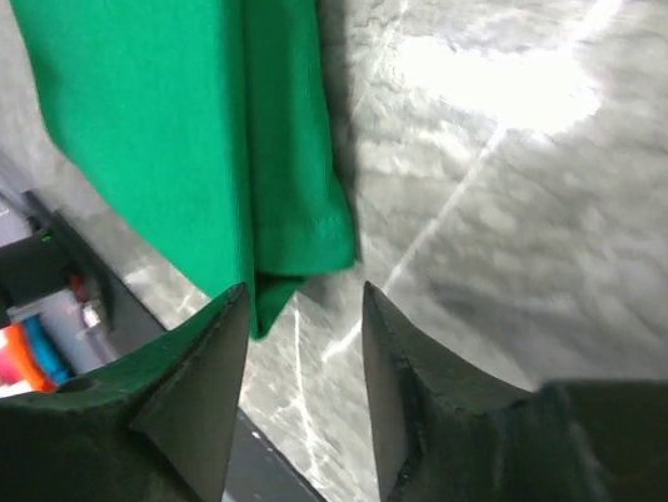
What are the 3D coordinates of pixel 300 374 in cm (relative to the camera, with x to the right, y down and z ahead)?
(-1.6, 5.9, 23.8)

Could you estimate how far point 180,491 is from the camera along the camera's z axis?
79 mm

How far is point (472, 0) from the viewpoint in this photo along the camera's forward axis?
109 millimetres

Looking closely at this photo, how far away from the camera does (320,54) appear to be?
14.8 cm

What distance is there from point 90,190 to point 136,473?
1.193ft

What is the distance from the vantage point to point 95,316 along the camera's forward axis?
1.608 feet

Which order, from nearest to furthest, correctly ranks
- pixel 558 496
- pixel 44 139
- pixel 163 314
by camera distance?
pixel 558 496 < pixel 163 314 < pixel 44 139

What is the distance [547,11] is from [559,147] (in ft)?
0.092

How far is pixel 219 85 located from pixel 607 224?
10.5 cm

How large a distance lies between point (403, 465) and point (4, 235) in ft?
2.723

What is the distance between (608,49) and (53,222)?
514 mm

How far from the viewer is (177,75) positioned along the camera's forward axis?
158mm

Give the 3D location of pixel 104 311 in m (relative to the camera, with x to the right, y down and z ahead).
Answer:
(-0.219, 0.057, 0.463)

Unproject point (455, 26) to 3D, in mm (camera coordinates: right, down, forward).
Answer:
(29, -53, 114)

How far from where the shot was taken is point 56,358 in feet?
2.656

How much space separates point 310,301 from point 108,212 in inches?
9.12

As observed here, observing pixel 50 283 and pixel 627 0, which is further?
pixel 50 283

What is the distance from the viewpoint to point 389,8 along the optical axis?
4.92 inches

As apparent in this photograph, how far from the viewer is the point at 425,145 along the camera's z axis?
134 millimetres

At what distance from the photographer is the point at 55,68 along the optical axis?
0.252 metres

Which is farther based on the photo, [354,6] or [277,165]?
[277,165]

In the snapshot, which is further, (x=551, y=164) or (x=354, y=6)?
(x=354, y=6)

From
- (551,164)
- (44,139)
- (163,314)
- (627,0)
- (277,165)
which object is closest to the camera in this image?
(627,0)
